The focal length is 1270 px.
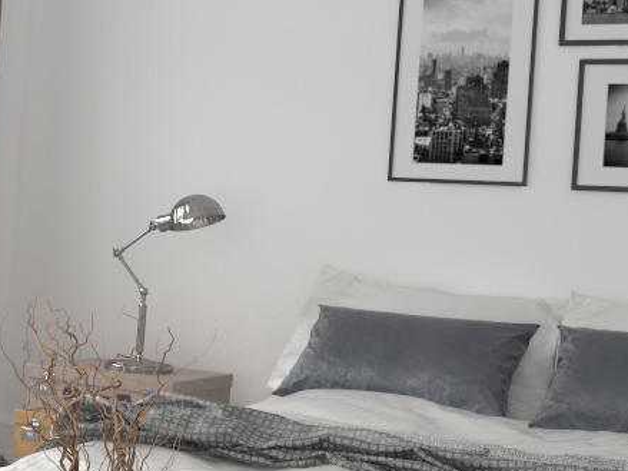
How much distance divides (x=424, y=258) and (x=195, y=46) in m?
1.37

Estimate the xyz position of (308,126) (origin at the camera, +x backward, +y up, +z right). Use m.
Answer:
(-5.23, 0.45, -0.03)

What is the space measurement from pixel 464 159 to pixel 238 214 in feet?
3.23

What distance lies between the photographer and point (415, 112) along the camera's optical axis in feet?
16.6

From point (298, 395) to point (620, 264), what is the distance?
1305mm

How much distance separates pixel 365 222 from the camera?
5.12 m

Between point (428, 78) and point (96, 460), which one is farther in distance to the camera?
point (428, 78)

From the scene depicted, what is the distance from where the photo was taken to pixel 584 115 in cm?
481

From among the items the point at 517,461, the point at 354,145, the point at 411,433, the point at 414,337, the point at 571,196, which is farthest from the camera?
the point at 354,145

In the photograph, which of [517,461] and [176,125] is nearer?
[517,461]

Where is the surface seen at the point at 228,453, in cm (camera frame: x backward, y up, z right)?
(-324, -56, -22)

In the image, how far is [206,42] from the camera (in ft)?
17.8

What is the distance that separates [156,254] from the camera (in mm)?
5469

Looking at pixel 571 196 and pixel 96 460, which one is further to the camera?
pixel 571 196

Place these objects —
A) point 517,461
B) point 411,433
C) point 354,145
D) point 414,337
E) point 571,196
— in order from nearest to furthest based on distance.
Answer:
point 517,461, point 411,433, point 414,337, point 571,196, point 354,145

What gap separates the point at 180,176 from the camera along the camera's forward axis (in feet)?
17.9

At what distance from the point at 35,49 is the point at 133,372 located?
5.83ft

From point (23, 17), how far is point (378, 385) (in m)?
2.58

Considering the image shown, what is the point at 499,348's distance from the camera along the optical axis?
14.3 ft

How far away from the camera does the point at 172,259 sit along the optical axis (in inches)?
214

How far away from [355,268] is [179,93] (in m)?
1.10

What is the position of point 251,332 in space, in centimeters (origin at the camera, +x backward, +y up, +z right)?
(-529, -41, -26)

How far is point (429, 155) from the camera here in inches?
198
